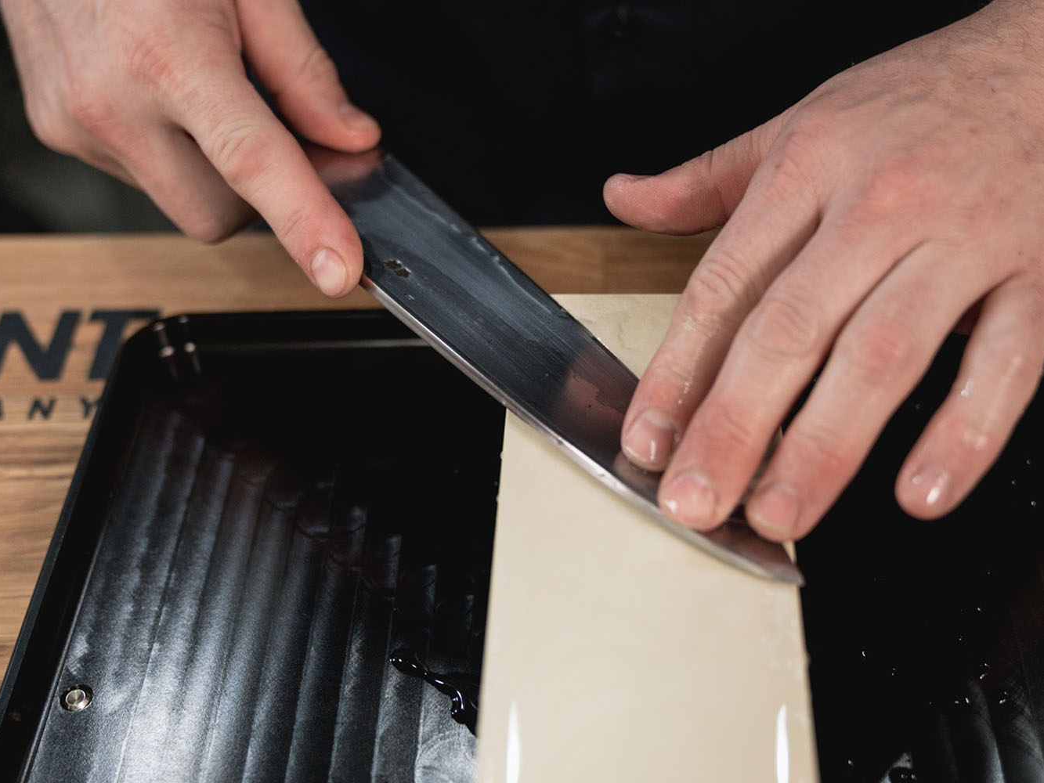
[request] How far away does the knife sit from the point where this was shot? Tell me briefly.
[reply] Roughly 0.436 metres from the viewpoint.
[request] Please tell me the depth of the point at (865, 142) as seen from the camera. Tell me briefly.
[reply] 0.415 metres.
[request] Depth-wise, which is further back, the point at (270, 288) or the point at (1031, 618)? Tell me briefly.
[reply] The point at (270, 288) is farther.
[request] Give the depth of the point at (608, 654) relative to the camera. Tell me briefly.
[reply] Estimated at 0.372 metres.
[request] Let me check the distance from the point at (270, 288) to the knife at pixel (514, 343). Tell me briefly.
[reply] I'd say 0.188 metres.
